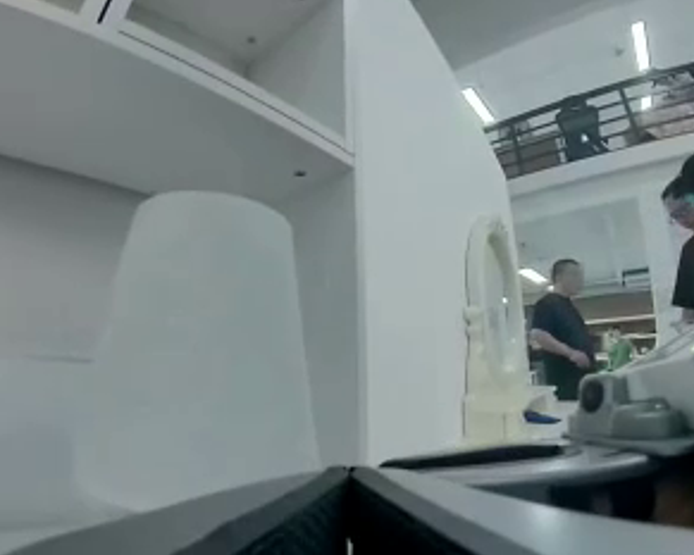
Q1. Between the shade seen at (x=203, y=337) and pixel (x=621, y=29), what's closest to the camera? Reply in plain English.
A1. The shade seen at (x=203, y=337) is nearer the lens.

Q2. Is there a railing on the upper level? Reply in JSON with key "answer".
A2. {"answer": "yes"}

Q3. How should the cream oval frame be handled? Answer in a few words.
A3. Gently, gripping its sturdy base

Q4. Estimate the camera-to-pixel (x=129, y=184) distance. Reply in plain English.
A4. About 0.43 m from the camera.

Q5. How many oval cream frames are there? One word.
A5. One

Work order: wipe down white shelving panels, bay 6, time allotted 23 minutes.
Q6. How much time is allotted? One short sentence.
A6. The time allotted is 23 minutes.

